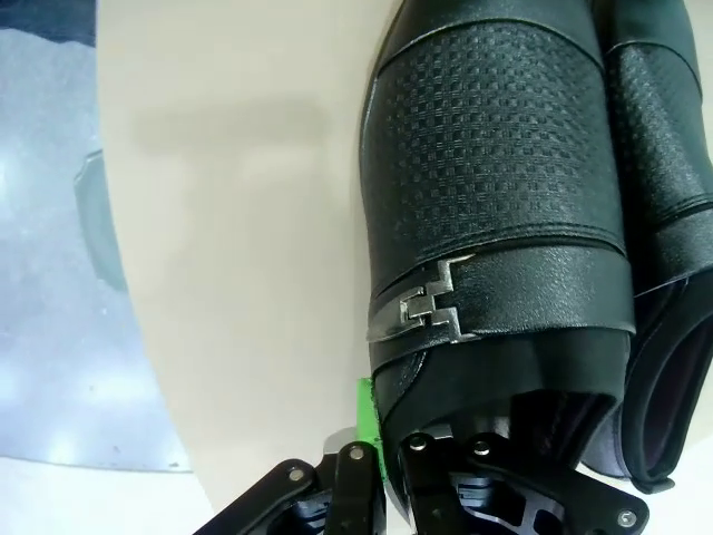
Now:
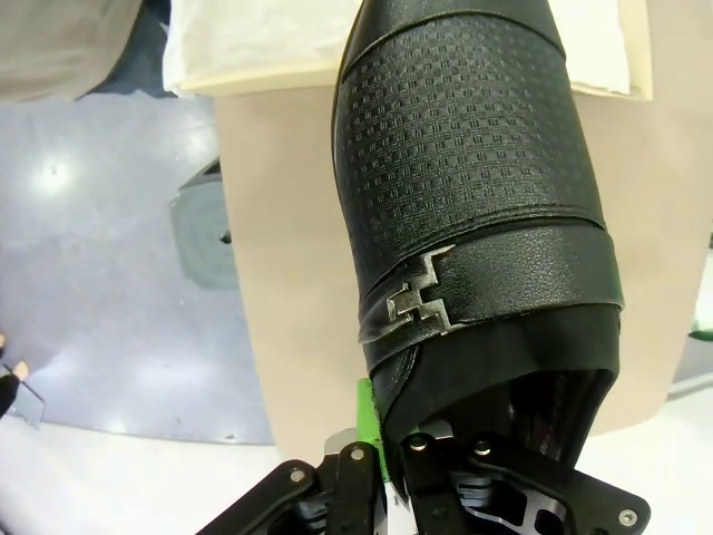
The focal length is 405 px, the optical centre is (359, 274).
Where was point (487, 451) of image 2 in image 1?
on the gripper
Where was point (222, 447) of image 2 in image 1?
[167, 475]
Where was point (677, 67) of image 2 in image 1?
out of view
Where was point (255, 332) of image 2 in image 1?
[166, 371]
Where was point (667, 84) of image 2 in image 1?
out of view
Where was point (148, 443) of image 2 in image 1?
[86, 474]
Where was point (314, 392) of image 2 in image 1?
hidden
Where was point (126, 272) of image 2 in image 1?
[41, 278]
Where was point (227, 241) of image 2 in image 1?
hidden
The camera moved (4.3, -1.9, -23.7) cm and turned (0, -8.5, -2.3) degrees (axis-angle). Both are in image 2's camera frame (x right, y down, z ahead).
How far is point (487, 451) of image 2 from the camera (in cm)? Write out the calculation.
Same point in image 1: it moves with the camera, so can't triangulate
Depth by eye ≈ 9.6 cm
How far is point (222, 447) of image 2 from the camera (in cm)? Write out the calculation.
Same point in image 1: (167, 475)
Lens distortion: too large to triangulate
Depth by eye ≈ 170.4 cm
